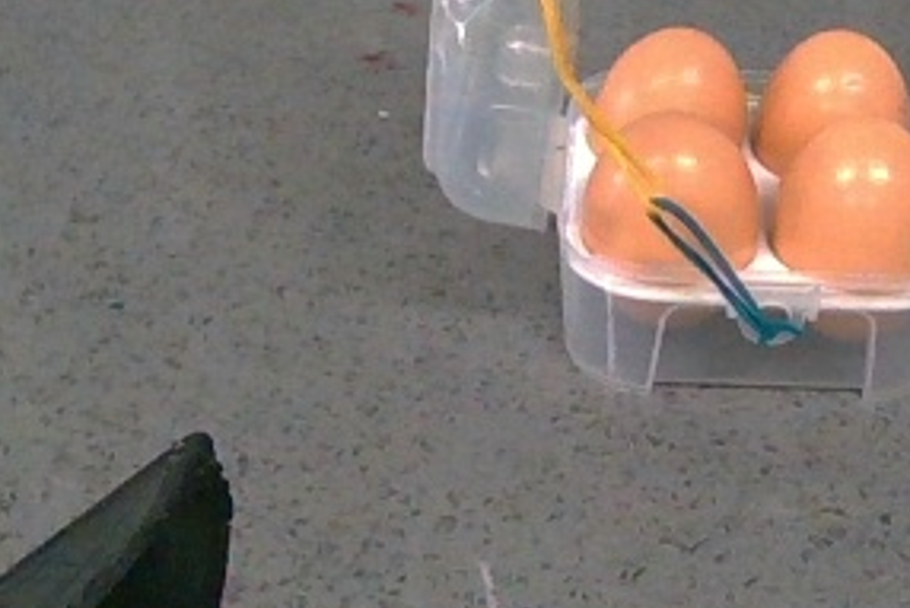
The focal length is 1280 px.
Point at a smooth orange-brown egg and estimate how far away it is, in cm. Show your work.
Position in the image: (679, 68)
Edges: (612, 71), (741, 88)
Span in pixels = sqrt((741 - 612)^2 + (88 - 71)^2) = 130 px
Actual span: about 3.4 cm
Depth = focal length * actual span / span in pixels = 1280 * 3.4 / 130 = 33.5 cm
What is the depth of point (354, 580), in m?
0.25
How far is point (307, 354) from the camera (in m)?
0.31
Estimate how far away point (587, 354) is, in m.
0.31
